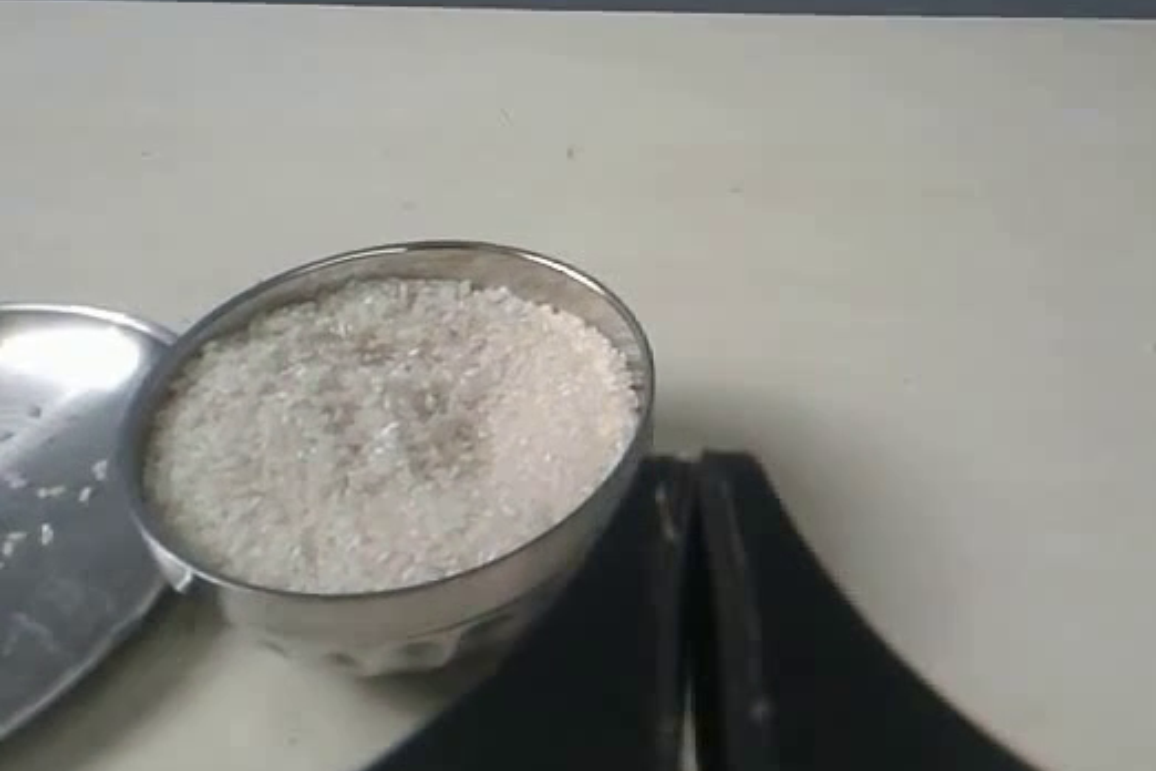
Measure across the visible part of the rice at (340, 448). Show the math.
Real span ~ 12.6 cm
Edge pixels: (155, 510), (622, 355)
Span in pixels = sqrt((622 - 155)**2 + (510 - 355)**2) = 492 px
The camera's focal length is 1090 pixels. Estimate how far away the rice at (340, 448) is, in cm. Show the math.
Distance = focal length * real span / span in pixels = 1090 * 12.6 / 492 = 27.9 cm
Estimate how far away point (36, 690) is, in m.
0.287
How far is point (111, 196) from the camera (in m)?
0.496
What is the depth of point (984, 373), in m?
0.404
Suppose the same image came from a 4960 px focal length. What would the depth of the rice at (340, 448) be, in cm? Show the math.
Distance = focal length * real span / span in pixels = 4960 * 12.6 / 492 = 127.0 cm
